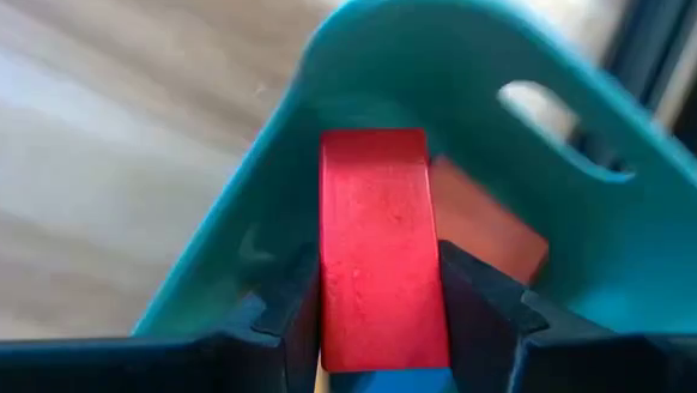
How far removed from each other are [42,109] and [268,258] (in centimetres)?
9.2

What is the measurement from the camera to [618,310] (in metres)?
0.136

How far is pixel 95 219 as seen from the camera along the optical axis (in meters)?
0.139

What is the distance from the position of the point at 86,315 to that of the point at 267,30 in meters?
0.126

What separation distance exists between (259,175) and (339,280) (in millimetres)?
53

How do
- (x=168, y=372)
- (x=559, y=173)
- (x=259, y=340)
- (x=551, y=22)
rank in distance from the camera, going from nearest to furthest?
1. (x=168, y=372)
2. (x=259, y=340)
3. (x=559, y=173)
4. (x=551, y=22)

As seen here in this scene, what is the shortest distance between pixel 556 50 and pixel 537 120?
9.1 cm

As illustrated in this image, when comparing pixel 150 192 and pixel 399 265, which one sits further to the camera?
pixel 150 192

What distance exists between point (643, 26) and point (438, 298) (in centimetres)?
17.1

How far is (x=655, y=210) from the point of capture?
4.58 inches

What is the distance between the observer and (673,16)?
0.555 ft

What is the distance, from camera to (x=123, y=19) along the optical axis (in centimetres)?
13.1

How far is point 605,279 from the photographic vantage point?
137mm

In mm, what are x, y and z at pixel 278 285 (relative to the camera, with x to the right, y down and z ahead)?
(-14, 18, 78)

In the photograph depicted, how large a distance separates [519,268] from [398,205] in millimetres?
75

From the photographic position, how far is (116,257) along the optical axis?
14.3 cm

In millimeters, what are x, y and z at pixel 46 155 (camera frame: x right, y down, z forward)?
(-105, -14, 132)

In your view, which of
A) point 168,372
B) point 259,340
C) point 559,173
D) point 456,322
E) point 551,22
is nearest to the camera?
point 168,372

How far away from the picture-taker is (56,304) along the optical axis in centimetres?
14.1

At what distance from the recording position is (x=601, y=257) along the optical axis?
13.6 cm

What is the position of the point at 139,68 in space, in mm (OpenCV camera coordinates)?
(-73, -45, 135)

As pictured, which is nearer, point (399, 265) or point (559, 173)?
point (399, 265)

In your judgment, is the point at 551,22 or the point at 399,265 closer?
the point at 399,265
